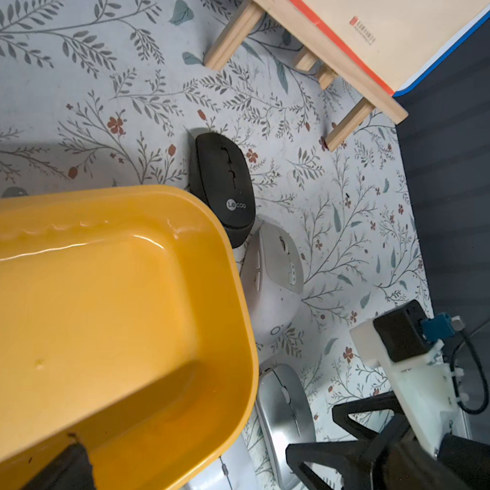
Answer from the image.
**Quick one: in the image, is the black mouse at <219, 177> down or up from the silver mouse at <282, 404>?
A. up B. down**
A. up

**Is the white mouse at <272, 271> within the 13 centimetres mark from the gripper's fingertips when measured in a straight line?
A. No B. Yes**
A. No

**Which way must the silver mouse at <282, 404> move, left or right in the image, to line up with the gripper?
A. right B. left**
B. left

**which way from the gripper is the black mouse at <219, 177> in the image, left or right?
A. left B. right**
A. left

